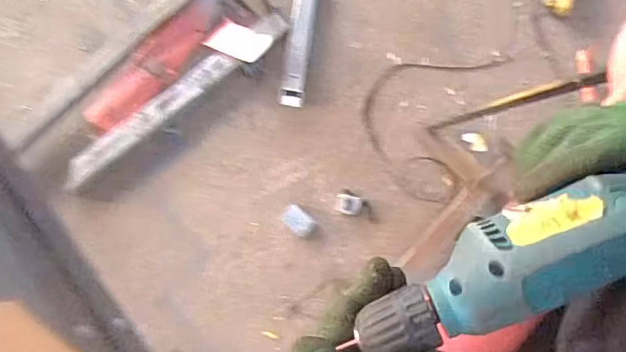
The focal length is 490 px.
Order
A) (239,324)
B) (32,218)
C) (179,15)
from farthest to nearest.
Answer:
(179,15) > (239,324) > (32,218)

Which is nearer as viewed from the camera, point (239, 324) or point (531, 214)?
point (531, 214)

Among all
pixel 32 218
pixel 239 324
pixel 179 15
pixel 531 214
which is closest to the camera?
pixel 531 214

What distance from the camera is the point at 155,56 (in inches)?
58.76

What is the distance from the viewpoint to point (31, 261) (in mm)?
473

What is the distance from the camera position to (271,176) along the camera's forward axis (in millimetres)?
1448

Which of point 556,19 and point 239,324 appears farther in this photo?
point 556,19

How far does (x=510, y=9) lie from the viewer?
1.560 meters

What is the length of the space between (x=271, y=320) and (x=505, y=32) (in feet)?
3.690

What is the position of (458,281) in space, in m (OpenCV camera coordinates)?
(0.089, 0.064, 0.307)

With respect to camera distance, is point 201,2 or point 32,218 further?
point 201,2

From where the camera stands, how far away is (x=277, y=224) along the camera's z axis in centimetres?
141.8

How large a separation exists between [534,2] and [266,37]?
0.875m

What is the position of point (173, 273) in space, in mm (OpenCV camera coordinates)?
(-380, 265, 1369)

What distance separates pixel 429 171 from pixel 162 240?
2.552 feet

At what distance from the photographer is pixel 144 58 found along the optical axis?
1492 mm

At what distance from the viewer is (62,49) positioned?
1.565m

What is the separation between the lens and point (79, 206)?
1.447 m

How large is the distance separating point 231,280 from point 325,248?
27.0cm

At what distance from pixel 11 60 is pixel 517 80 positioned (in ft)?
5.260

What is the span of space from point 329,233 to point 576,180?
1.070 metres

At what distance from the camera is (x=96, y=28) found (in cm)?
157.4

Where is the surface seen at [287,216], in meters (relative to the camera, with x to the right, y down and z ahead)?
(-0.070, 0.111, 1.396)
